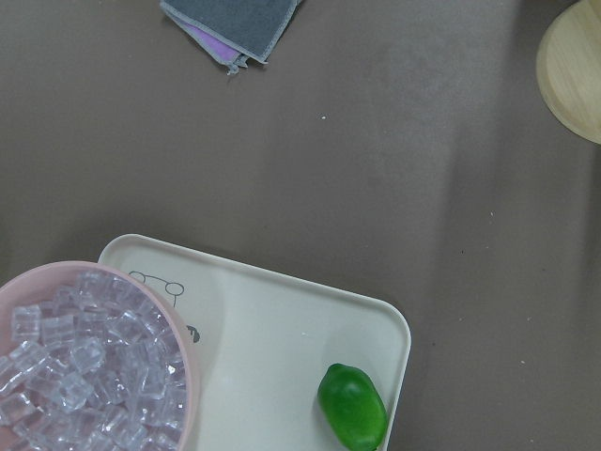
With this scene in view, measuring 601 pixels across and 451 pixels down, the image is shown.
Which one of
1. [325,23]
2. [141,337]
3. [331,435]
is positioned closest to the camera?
[141,337]

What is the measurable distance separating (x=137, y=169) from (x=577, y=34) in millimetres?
443

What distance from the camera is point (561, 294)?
14.83 inches

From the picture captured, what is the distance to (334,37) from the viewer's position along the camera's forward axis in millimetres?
441

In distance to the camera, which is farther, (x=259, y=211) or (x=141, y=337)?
(x=259, y=211)

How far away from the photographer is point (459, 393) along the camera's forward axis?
1.234ft

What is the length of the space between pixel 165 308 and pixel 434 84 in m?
0.32

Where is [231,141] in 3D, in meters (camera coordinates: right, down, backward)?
(-0.071, -0.084, -0.440)

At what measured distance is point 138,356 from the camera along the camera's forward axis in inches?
13.93

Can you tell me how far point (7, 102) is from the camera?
48.4 cm

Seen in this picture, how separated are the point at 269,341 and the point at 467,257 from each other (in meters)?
0.20

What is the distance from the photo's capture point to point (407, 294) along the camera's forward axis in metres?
0.39

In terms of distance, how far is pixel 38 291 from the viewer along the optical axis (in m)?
0.37

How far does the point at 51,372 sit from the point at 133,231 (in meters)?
0.15

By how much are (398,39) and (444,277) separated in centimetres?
23.7

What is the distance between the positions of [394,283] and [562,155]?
0.19 metres

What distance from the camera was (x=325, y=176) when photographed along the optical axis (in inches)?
16.58

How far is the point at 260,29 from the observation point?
1.461ft

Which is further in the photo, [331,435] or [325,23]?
[325,23]

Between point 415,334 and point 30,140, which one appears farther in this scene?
point 30,140

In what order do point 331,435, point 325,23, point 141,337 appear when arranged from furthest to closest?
point 325,23, point 331,435, point 141,337

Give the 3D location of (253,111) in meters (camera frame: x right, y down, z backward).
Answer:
(-0.049, -0.115, -0.442)

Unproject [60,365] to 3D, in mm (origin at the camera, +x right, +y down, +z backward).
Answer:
(-203, 119, -365)
